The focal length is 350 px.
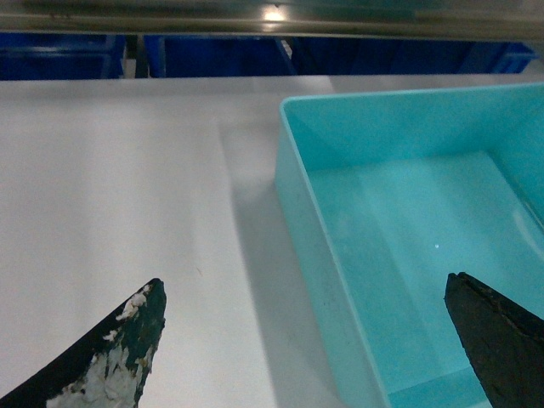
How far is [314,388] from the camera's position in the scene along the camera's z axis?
0.845ft

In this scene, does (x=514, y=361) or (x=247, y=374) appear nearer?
(x=514, y=361)

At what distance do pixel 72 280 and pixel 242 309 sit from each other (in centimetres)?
13.9

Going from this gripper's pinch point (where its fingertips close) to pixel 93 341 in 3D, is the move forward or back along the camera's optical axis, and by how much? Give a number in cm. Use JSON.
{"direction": "back", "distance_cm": 2.9}

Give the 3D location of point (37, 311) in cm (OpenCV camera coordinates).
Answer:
(-18.4, 7.7, 26.1)

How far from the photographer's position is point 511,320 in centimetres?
7.6

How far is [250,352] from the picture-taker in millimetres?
265

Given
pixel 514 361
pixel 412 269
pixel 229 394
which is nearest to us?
pixel 514 361

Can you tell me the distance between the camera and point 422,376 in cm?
27.5

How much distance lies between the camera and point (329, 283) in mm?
220

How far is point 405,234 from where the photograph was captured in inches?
13.64

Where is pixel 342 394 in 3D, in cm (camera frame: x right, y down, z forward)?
(4.7, 13.3, 24.6)

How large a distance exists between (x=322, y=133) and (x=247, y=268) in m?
0.14

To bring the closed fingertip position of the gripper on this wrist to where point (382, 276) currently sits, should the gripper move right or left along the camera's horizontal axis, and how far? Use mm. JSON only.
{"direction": "right", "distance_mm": 87}

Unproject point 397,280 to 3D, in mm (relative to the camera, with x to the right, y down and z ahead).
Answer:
(110, 64, 316)

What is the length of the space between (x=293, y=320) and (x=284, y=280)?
0.116ft

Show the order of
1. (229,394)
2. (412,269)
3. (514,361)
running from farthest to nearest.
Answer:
(412,269) > (229,394) > (514,361)

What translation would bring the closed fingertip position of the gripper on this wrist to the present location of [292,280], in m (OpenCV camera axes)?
(0.004, 0.037, 0.198)

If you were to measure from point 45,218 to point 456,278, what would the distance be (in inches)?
12.89

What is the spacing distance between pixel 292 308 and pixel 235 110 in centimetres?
23.7

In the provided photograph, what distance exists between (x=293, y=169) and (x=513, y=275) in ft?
0.85

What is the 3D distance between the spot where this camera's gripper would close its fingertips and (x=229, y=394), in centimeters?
19.0

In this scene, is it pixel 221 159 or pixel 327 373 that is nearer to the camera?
pixel 327 373

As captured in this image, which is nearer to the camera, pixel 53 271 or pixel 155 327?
pixel 155 327

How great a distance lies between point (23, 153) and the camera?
335 millimetres

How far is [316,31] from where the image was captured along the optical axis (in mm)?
373

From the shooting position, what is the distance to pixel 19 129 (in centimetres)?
34.8
